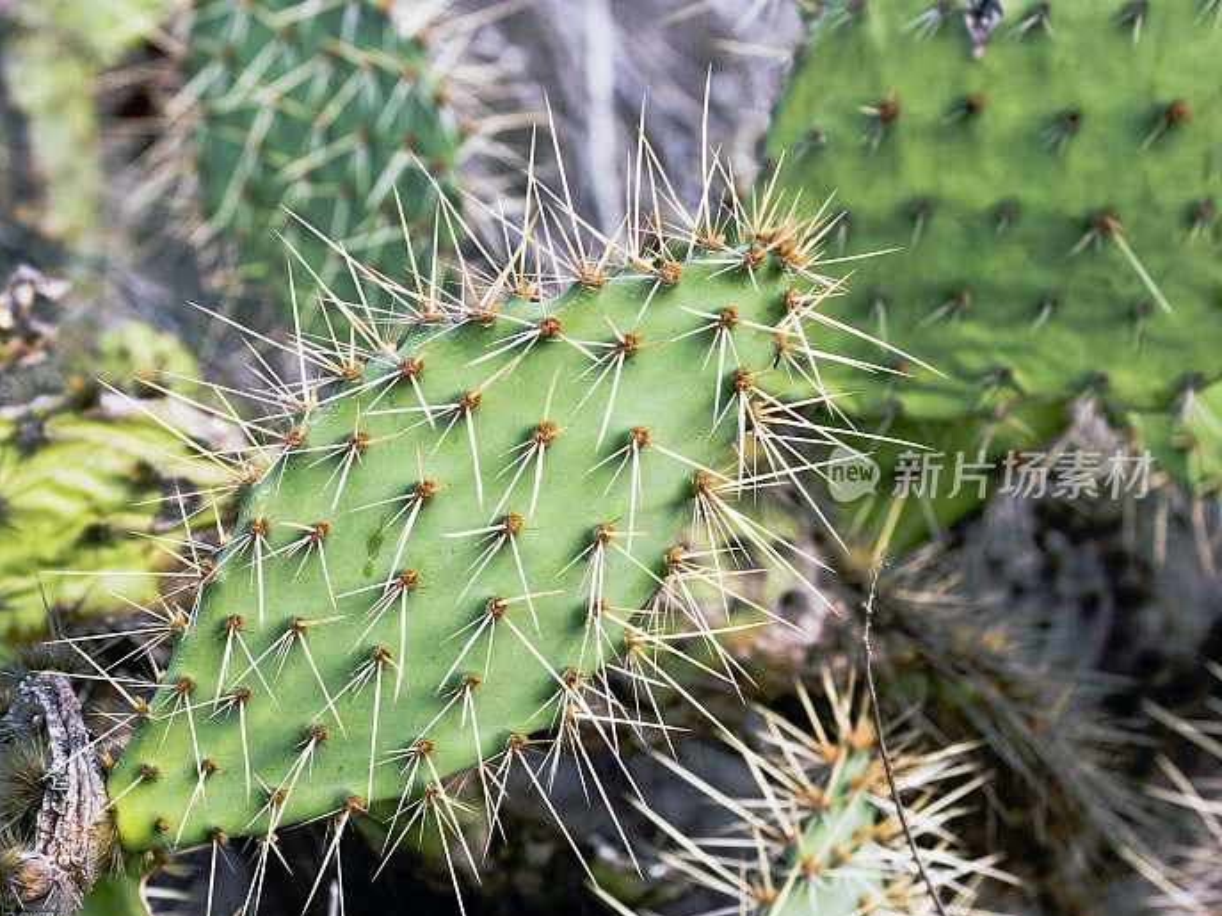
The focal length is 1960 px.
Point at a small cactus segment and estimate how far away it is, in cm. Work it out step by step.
Pixel: (479, 525)
Edge pixels: (127, 845), (810, 232)
Size in the image = √((810 − 127)² + (845 − 232)²) = 918 px
Actual size ≈ 20.0 cm
Distance from the camera = focal length × actual size ÷ size in the image = 1960 × 20.0 ÷ 918 = 42.7 cm
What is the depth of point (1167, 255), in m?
0.525
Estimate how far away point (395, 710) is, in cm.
43.0
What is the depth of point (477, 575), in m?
0.425
